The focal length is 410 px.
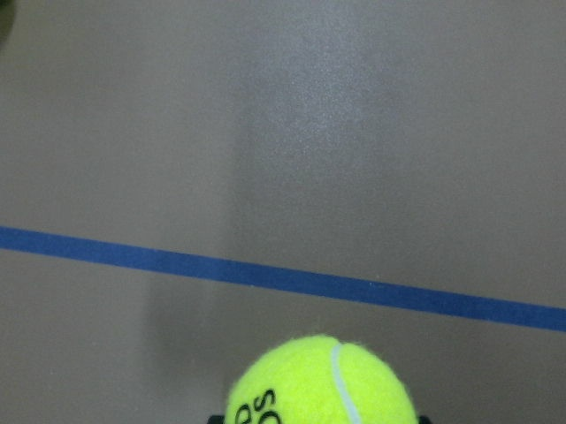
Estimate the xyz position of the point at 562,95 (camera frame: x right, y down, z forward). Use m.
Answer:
(0.140, -0.058, 0.204)

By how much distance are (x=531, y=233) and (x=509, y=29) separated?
107 mm

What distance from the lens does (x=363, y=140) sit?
0.199 meters

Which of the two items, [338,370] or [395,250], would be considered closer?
[338,370]

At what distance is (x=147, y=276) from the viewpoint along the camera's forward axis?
0.609 ft

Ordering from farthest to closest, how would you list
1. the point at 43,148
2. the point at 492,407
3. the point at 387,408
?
1. the point at 43,148
2. the point at 492,407
3. the point at 387,408

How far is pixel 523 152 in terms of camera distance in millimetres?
198

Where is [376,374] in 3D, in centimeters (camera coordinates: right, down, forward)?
(3.0, 5.4, 13.4)

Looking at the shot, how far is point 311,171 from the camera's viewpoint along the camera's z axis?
196mm

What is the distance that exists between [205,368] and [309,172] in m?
0.100

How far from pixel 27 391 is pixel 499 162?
0.783 feet

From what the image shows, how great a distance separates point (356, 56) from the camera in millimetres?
208

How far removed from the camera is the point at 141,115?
7.93 inches

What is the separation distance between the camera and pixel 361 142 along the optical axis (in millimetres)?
199

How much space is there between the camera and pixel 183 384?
17.6 centimetres

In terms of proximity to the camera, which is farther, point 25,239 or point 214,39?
point 214,39

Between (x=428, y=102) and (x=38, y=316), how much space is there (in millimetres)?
209

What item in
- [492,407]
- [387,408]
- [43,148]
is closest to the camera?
[387,408]

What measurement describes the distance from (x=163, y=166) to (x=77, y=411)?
0.373 ft

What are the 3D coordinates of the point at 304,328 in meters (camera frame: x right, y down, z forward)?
(0.010, 0.052, 0.181)

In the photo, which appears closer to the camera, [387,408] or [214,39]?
[387,408]

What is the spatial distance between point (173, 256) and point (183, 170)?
41 millimetres

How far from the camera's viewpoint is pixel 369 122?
0.660ft
